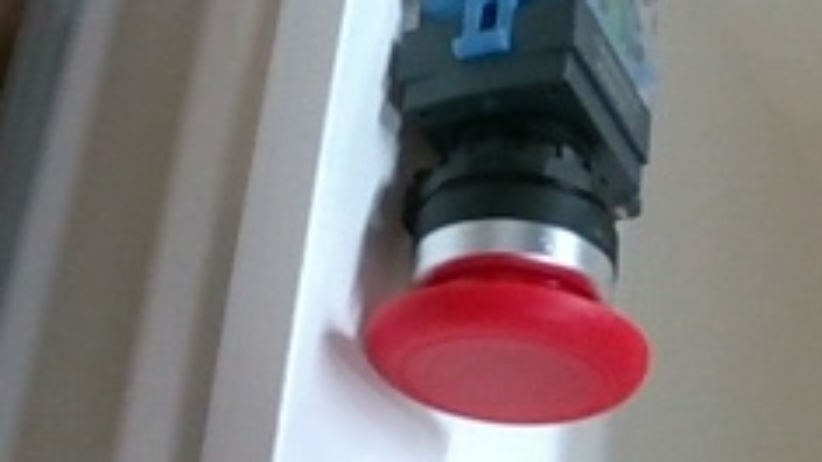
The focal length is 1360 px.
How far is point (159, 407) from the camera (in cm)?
25.4
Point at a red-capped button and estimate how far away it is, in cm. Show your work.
Pixel: (501, 341)
Edges: (365, 339), (645, 339)
Apparent size = 645 - 365 = 280 px
True size: about 3.8 cm
Depth = focal length * true size / apparent size = 1360 * 3.8 / 280 = 18.5 cm
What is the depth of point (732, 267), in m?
0.323
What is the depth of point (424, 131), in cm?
20.3
